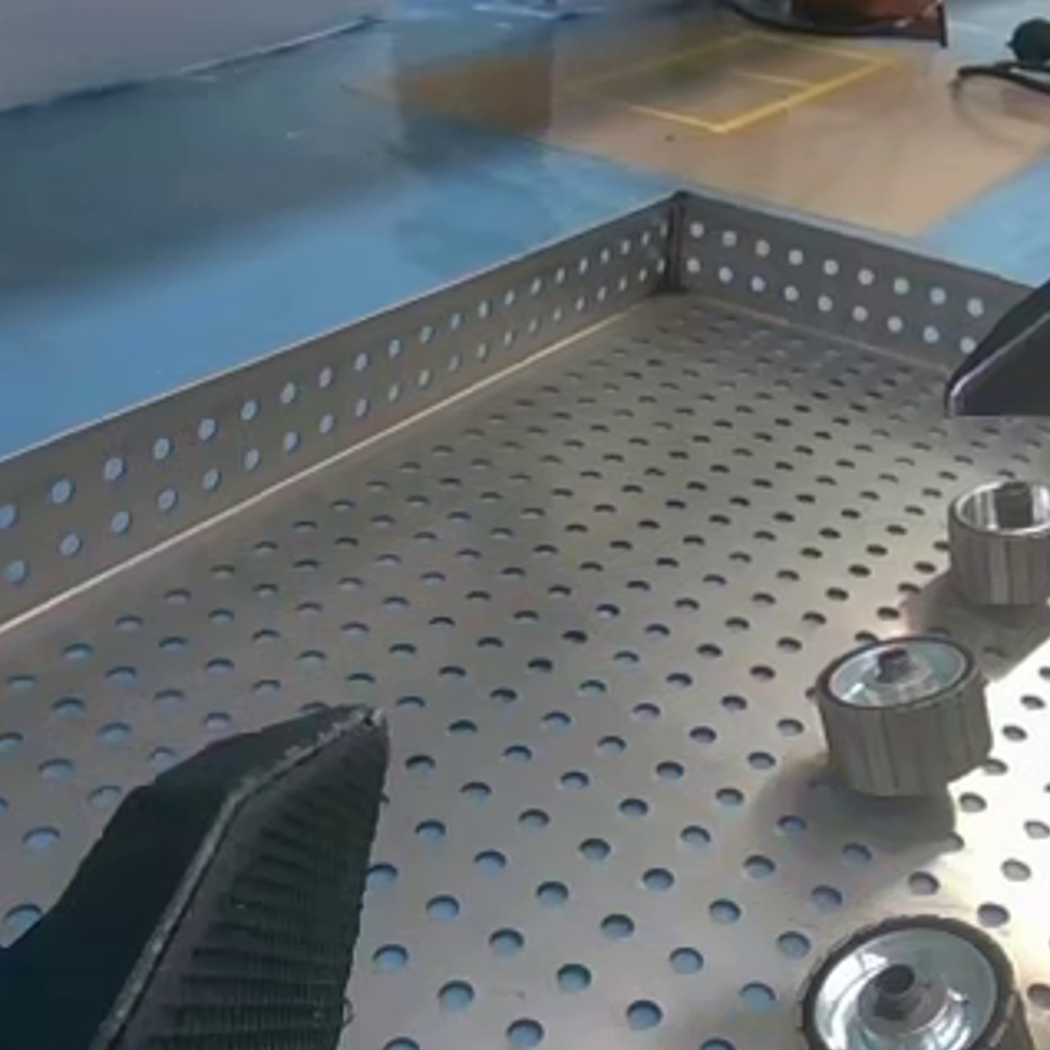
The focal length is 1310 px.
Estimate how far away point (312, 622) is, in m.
0.32
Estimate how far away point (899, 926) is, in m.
0.21
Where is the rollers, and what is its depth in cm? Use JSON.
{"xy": [909, 714], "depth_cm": 26.0}
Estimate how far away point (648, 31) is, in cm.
97.8
